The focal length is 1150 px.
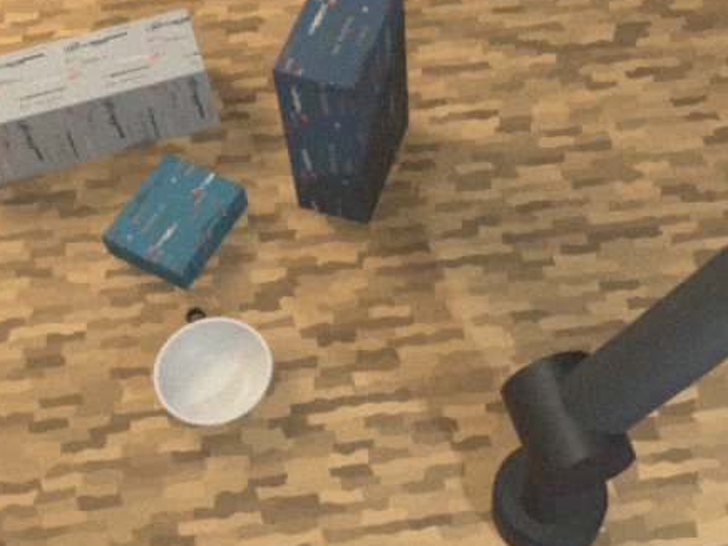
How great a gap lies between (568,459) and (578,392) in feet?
0.12

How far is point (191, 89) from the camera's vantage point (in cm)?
90.8

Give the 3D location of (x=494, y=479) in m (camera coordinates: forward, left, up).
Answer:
(0.753, -0.086, -0.136)

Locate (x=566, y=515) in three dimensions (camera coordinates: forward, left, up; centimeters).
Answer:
(71.9, -12.8, -15.3)

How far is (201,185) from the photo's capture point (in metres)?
0.89

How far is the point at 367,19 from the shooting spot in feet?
2.57

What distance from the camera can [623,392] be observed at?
0.59 m

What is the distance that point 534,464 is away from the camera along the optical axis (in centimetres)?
62.7

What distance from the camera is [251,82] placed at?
0.97 meters

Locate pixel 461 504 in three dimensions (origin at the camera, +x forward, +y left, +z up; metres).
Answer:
(0.778, -0.066, -0.158)

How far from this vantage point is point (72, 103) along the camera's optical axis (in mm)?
884

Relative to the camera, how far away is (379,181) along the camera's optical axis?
35.12 inches

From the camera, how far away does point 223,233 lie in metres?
0.89

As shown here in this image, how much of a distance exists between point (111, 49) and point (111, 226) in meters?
0.14
